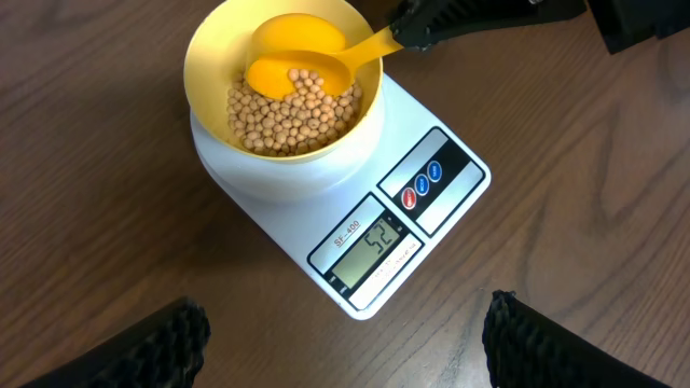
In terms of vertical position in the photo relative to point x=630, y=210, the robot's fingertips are further down.
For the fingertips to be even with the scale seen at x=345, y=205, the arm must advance 15 centimeters.
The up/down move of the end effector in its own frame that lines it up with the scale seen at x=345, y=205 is 5 centimeters down.
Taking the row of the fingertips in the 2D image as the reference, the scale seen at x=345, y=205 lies above it.
